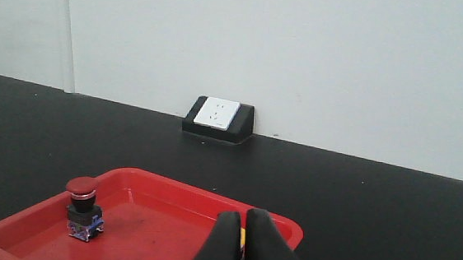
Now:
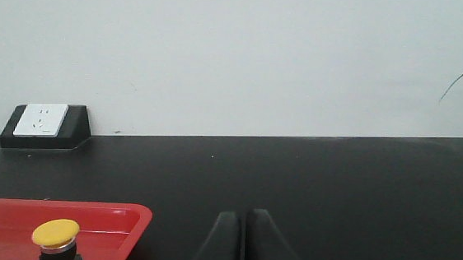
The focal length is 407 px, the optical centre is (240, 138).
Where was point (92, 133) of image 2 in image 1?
[254, 132]
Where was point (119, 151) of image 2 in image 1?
[275, 155]
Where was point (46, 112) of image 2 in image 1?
[222, 107]
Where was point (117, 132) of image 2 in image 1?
[275, 135]
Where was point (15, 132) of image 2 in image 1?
[195, 120]
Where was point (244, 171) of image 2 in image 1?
[393, 207]
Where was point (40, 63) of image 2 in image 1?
[225, 63]
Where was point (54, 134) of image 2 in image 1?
[225, 128]
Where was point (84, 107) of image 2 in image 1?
[252, 107]
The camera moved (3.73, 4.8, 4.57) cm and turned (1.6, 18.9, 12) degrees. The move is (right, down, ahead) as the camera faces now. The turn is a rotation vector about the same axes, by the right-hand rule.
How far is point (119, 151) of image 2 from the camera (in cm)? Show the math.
Match in image 1: (275, 155)
Lens distortion: small
Corrected for the turn = (275, 155) rotated by (-1.6, -18.9, -12) degrees = (144, 174)
Parallax in x = 144 − 119 = 25 px
Pixels from centre = 144 − 240 = -96 px
Depth = (focal length × move right − pixels from centre × move ahead) / parallax = (407 × 3.73 − (-96) × 4.57) / 25 = (1518.11 − (-438.72)) / 25 = 1956.83 / 25 = 78.3 cm
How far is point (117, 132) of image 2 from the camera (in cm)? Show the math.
Match in image 1: (275, 135)
Lens distortion: small
Corrected for the turn = (275, 135) rotated by (-1.6, -18.9, -12) degrees = (139, 153)
Parallax in x = 139 − 117 = 22 px
Pixels from centre = 139 − 240 = -101 px
Depth = (focal length × move right − pixels from centre × move ahead) / parallax = (407 × 3.73 − (-101) × 4.57) / 22 = (1518.11 − (-461.57)) / 22 = 1979.68 / 22 = 90.0 cm
